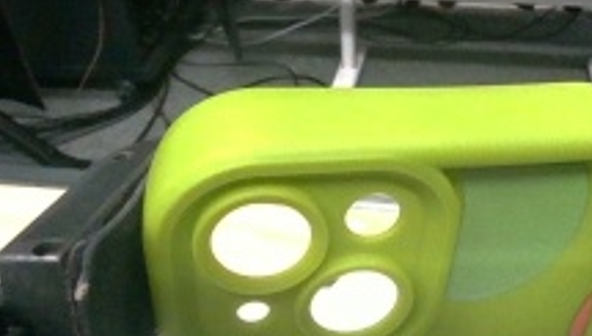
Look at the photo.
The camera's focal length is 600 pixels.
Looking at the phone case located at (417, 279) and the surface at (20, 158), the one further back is the surface at (20, 158).
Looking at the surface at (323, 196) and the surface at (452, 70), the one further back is the surface at (452, 70).
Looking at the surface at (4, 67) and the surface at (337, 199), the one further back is the surface at (4, 67).
